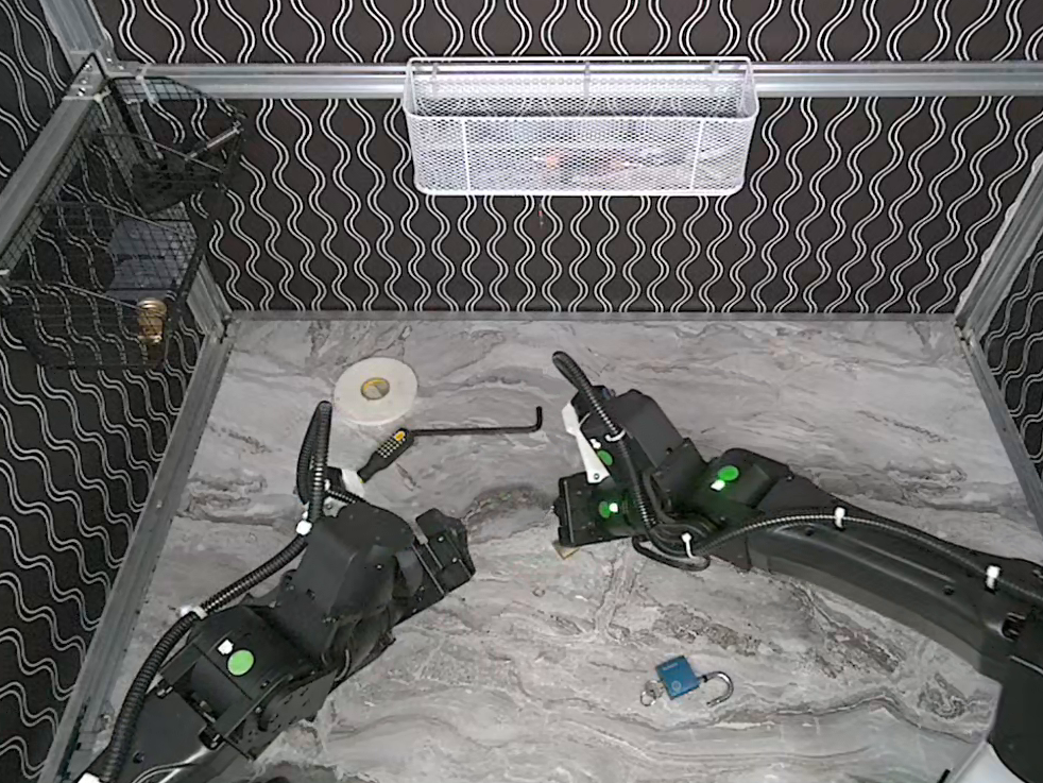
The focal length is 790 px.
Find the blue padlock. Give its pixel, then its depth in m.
(678, 677), 0.868 m
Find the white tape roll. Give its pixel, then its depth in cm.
(372, 390), 113.1 cm
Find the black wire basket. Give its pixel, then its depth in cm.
(97, 258), 95.6 cm
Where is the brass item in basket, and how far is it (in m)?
(152, 312), 0.821 m
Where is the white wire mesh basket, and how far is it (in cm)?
(574, 128), 61.5 cm
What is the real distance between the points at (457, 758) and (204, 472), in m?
0.51
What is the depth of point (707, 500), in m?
0.59
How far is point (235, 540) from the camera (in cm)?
98.3
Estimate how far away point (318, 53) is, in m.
0.95
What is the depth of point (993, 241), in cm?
114.7
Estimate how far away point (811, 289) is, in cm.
122.3
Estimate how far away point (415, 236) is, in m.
1.17
